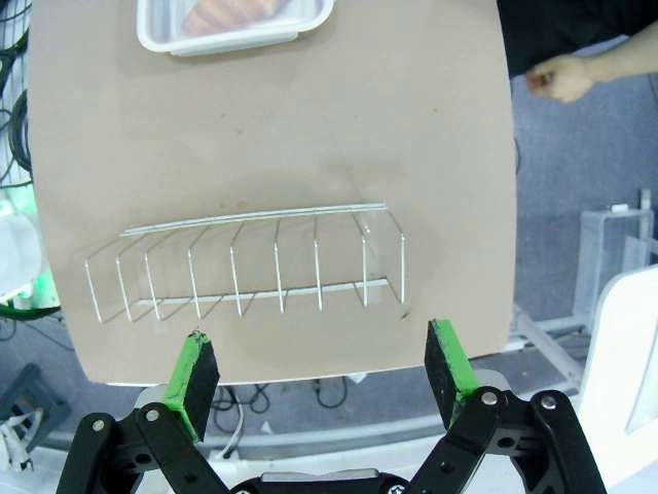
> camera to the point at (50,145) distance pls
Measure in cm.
That's 36.1 centimeters.
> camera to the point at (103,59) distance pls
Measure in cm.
That's 33.8 centimeters.
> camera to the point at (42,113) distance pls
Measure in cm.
That's 34.8 centimeters.
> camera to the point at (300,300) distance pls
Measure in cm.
That's 42.3 centimeters.
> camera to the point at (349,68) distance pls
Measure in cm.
That's 35.9 centimeters.
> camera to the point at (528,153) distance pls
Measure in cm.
That's 125.9 centimeters.
